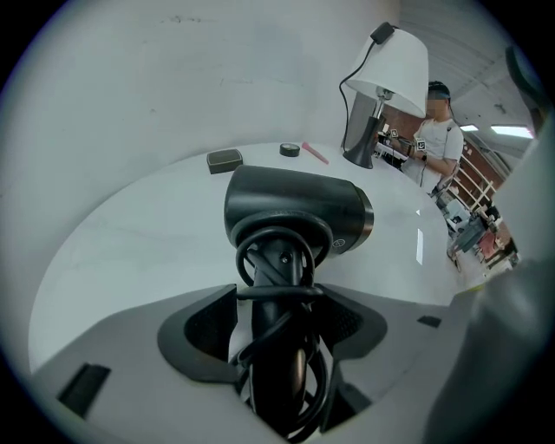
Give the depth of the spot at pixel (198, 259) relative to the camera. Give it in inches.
5.0
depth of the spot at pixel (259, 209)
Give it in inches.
3.9
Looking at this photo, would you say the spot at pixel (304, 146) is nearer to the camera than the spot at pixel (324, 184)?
nope
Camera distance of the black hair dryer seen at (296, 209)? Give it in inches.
4.0
